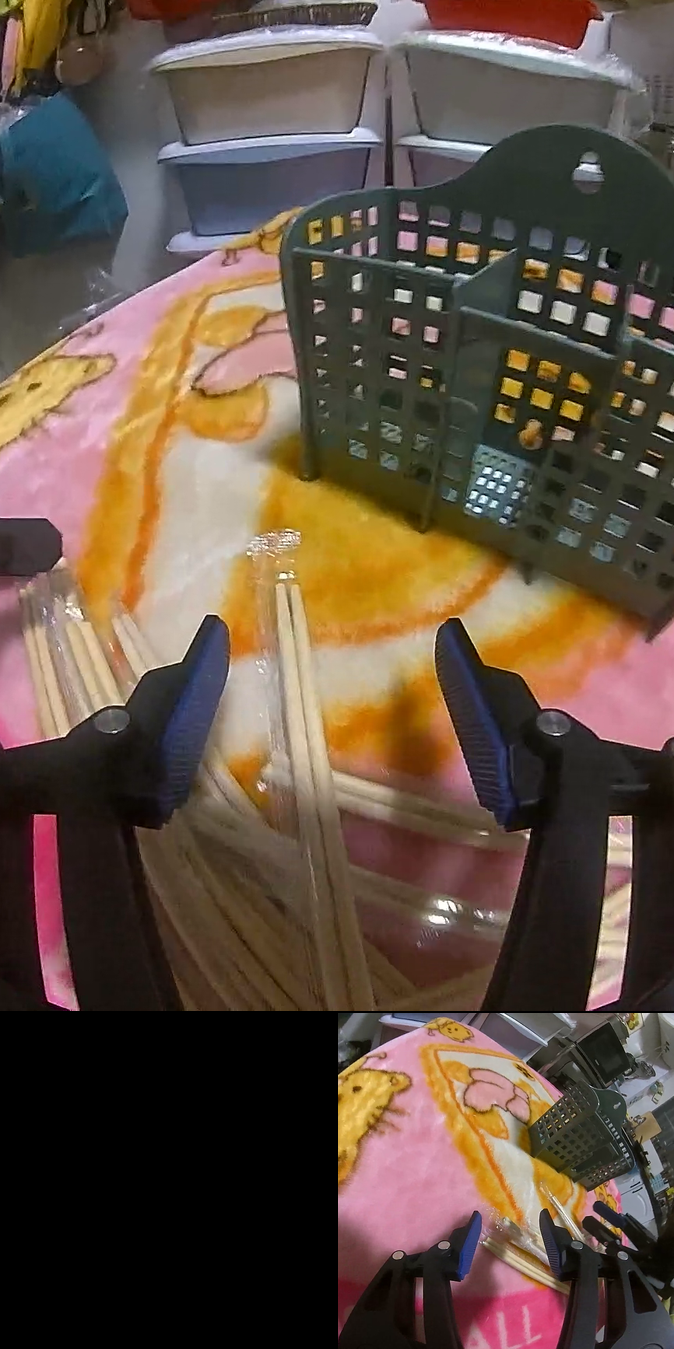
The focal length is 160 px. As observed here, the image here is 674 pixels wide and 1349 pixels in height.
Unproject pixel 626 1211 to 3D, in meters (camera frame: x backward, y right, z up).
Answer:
(-1.369, 1.319, -0.343)

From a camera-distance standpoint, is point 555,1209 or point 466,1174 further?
point 555,1209

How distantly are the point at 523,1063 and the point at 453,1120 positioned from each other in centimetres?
49.1

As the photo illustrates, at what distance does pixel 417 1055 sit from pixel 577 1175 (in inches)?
13.42

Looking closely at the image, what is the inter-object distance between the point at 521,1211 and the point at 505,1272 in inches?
2.62

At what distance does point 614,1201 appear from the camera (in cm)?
43.6

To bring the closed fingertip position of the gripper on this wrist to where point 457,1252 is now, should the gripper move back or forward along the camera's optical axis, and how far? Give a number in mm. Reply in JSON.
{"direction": "back", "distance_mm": 57}

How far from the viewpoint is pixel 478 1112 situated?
0.189 m

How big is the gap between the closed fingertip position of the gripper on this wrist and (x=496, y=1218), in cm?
1.6

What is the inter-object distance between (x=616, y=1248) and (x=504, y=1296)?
0.123 meters

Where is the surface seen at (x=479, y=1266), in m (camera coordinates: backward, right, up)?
(-0.112, -0.022, -0.068)

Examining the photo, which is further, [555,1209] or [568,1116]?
[555,1209]

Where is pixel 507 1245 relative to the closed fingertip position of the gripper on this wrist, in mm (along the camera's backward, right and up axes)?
(-5, 0, -26)

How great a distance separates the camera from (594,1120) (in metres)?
0.161

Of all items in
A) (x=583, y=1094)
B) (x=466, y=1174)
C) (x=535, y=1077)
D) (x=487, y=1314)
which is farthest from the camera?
(x=535, y=1077)

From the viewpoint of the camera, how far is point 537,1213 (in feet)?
0.588

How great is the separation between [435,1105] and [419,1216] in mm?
119

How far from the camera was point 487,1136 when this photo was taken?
179mm

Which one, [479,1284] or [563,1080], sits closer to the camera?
[479,1284]

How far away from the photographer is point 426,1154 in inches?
4.86

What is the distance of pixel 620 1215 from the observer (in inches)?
7.30

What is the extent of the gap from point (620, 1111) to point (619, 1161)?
0.093 metres

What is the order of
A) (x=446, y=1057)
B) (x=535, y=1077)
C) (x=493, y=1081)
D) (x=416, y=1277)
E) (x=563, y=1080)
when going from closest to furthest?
(x=416, y=1277)
(x=446, y=1057)
(x=493, y=1081)
(x=535, y=1077)
(x=563, y=1080)

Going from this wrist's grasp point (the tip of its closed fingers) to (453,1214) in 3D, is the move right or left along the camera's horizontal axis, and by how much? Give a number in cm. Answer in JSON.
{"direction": "left", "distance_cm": 4.3}

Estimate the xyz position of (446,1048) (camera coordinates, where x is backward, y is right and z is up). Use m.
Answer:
(-0.213, -0.117, 0.255)

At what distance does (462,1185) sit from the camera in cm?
13.5

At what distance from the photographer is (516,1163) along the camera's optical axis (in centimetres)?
19.2
